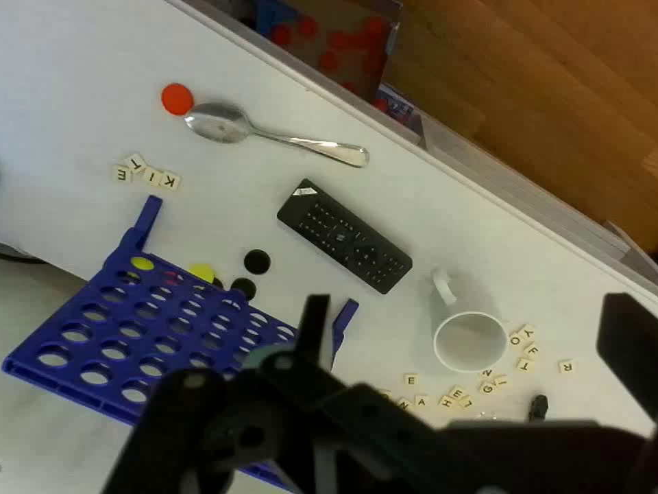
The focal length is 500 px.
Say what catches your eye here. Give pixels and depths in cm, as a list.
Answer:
- red disc (176,100): 55.1 cm
- spoon (287,138): 55.0 cm
- remote (345,236): 57.4 cm
- cup (466,329): 57.6 cm
- table (568,274): 58.6 cm

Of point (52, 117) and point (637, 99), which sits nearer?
point (52, 117)

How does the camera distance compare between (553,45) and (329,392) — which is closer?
(329,392)

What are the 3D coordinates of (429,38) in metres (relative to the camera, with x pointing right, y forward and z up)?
(0.218, 1.075, 0.452)

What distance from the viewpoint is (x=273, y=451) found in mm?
116

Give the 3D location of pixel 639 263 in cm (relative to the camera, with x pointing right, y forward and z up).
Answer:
(65.6, 101.0, -3.6)

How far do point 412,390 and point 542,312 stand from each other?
20.8cm

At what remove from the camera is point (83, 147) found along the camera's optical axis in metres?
0.589

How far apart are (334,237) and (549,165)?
811 mm

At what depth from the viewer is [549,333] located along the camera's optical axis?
0.627 m

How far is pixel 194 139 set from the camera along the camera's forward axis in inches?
22.38

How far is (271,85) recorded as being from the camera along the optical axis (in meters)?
0.532

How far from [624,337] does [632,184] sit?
123.0 centimetres

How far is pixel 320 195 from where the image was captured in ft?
1.834

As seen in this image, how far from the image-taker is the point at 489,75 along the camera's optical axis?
1.092 m

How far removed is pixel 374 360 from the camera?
2.230 feet

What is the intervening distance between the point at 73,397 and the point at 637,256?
1.081 metres

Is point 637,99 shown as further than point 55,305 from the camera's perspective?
Yes
